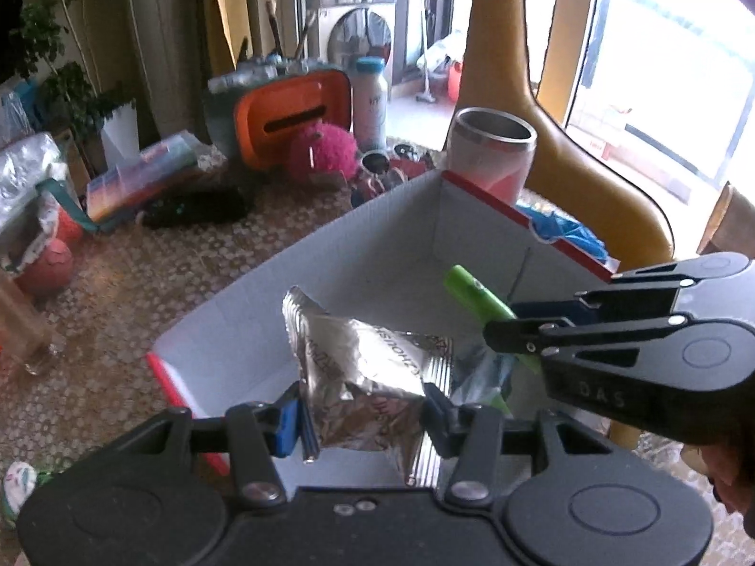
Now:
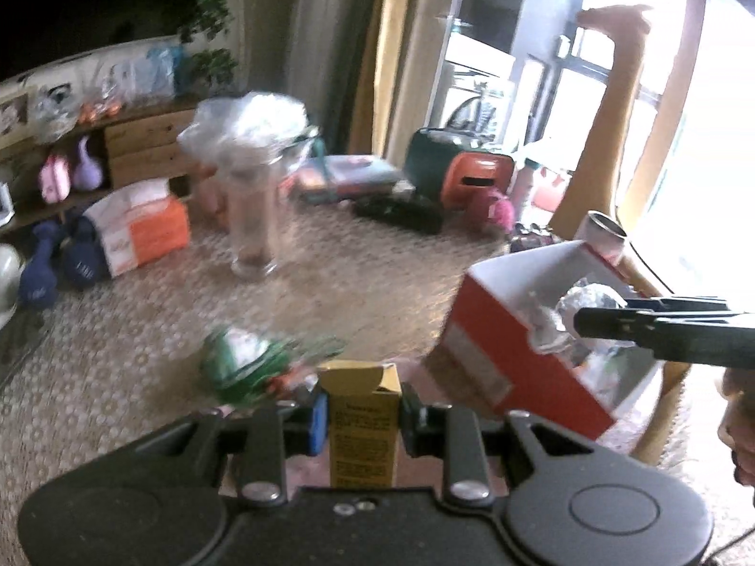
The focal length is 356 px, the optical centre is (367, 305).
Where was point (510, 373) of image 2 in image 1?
hidden
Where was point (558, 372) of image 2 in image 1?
hidden
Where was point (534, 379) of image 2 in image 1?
hidden
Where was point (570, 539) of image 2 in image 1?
on the gripper
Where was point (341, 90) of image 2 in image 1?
[196, 53]
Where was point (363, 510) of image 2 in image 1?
on the gripper
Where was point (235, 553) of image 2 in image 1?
on the gripper
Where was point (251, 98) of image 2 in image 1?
out of view
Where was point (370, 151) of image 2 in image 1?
hidden
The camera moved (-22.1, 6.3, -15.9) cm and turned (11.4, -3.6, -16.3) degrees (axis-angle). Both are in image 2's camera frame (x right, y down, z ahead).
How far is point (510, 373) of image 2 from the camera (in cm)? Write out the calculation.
Same point in image 1: hidden, so can't triangulate
Estimated depth ≈ 31.5 cm
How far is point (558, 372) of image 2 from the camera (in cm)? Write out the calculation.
Same point in image 1: hidden, so can't triangulate
Estimated depth ≈ 26.6 cm
